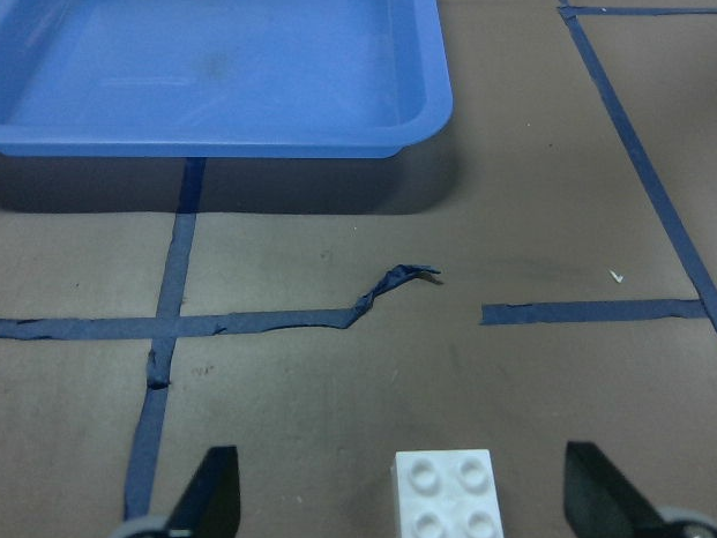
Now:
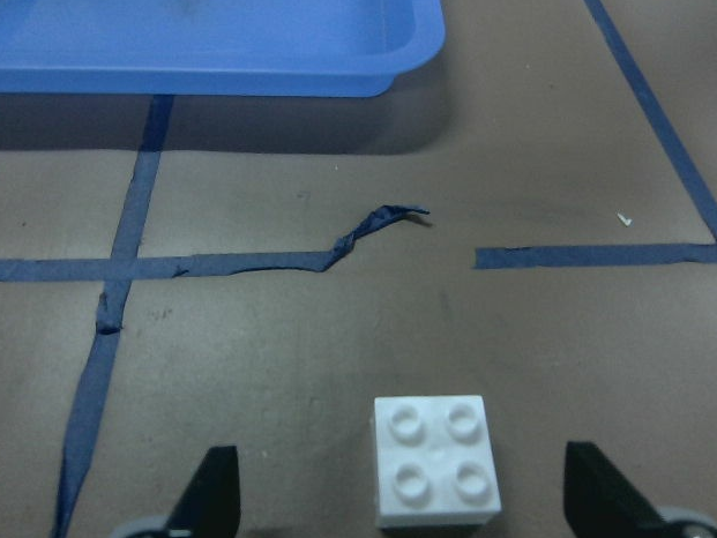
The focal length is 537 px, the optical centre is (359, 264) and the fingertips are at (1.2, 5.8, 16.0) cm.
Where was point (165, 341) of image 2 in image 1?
[209, 395]
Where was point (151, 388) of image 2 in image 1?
[198, 439]
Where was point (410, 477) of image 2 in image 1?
[428, 524]
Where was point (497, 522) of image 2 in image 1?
out of view
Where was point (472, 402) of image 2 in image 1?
[481, 456]
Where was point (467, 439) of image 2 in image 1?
[476, 489]
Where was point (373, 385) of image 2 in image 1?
[392, 435]
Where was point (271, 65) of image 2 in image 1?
[296, 137]
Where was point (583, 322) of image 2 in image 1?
[579, 375]
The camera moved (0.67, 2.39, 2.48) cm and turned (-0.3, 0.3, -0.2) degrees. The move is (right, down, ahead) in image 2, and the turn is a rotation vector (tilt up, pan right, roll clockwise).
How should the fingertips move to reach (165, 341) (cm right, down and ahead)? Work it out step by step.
In image 1: (209, 395)
Lens distortion: small
Corrected for the turn = (209, 395) rotated by (0.3, -0.3, 0.2) degrees = (206, 392)
Disparity in y = 392 - 341 = 51 px
Pixels from centre = 392 - 264 = 128 px
Depth = (focal length * move down - pixels from centre * move ahead) / disparity = (537 * 2.39 - 128 * 2.48) / 51 = (1283.43 - 317.44) / 51 = 965.99 / 51 = 18.9 cm
Right of the camera = (x - centre x) * depth / focal length = (165 - 359) * 18.9 / 537 = -6.8 cm
Down from the camera = (y - centre y) * depth / focal length = (341 - 264) * 18.9 / 537 = 2.7 cm
Offset = (right, down, depth) - fingertips = (-6.8, 2.7, 18.9) - (1.2, 5.8, 16.0) = (-8.0, -3.1, 2.9) cm
Between the fingers? no
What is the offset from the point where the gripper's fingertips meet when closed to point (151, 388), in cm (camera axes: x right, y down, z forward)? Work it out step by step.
In image 1: (198, 439)
Lens distortion: small
Corrected for the turn = (198, 439) rotated by (0.3, -0.3, 0.2) degrees = (195, 436)
Disparity in y = 436 - 388 = 48 px
Pixels from centre = 436 - 264 = 172 px
Depth = (focal length * move down - pixels from centre * move ahead) / disparity = (537 * 2.39 - 172 * 2.48) / 48 = (1283.43 - 426.56) / 48 = 856.87 / 48 = 17.9 cm
Right of the camera = (x - centre x) * depth / focal length = (151 - 359) * 17.9 / 537 = -6.9 cm
Down from the camera = (y - centre y) * depth / focal length = (388 - 264) * 17.9 / 537 = 4.1 cm
Offset = (right, down, depth) - fingertips = (-6.9, 4.1, 17.9) - (1.2, 5.8, 16.0) = (-8.1, -1.7, 1.9) cm
Between the fingers? no
